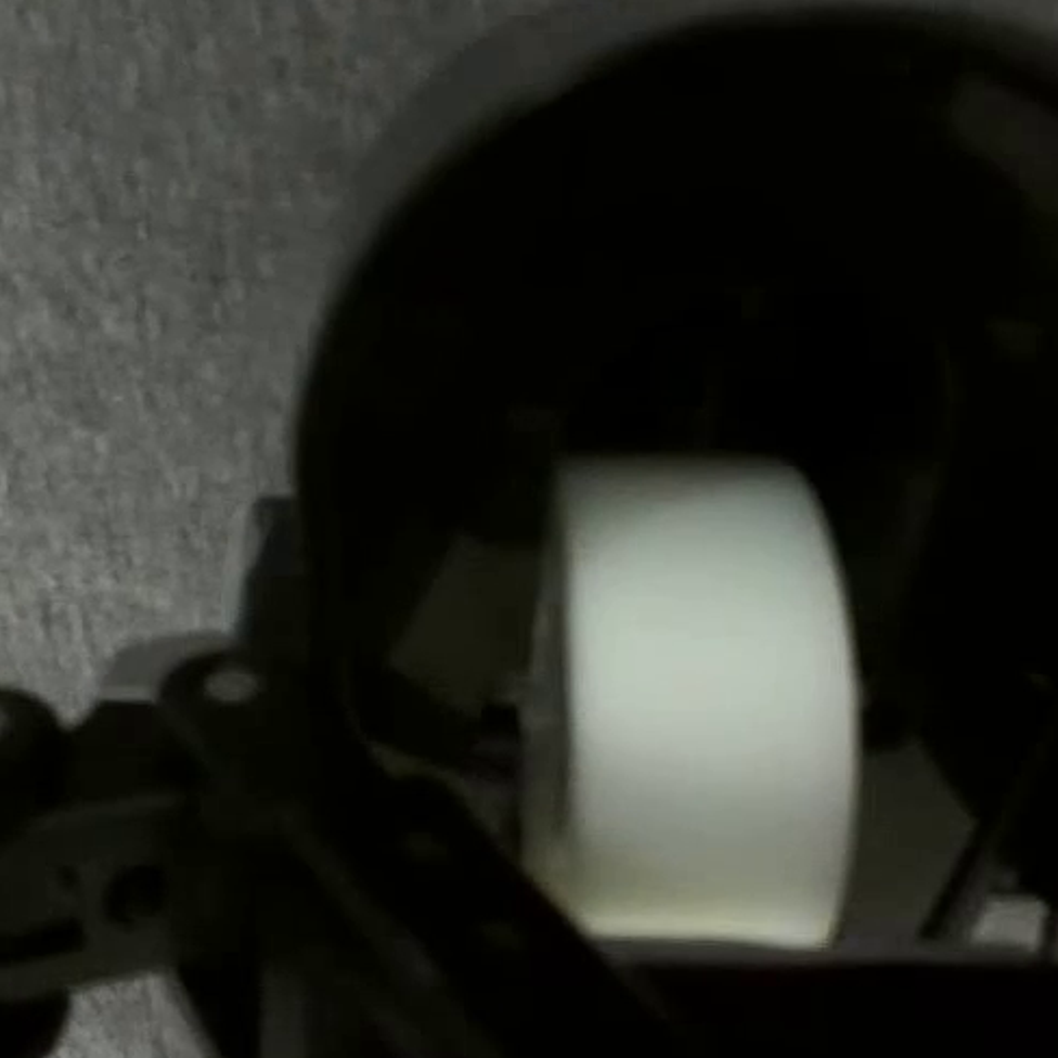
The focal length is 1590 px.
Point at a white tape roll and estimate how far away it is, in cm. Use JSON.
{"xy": [686, 829], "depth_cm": 13.1}
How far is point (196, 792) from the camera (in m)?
0.12
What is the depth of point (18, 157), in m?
0.20
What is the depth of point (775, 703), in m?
0.13
